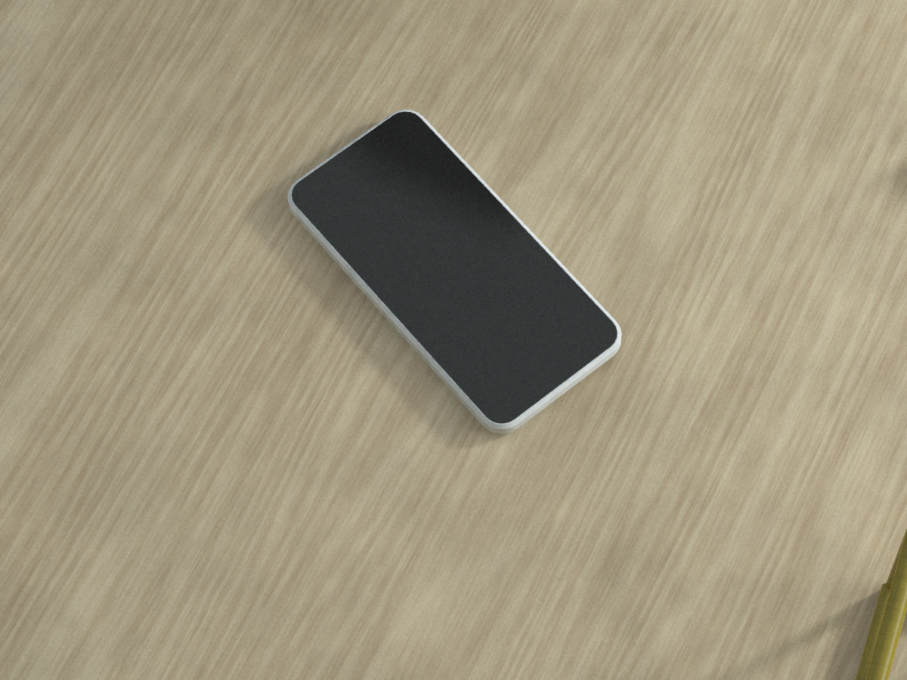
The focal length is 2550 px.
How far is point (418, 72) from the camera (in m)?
1.184
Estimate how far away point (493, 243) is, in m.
1.135
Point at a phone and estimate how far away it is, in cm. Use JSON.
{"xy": [454, 270], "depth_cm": 112.9}
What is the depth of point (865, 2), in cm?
119.5
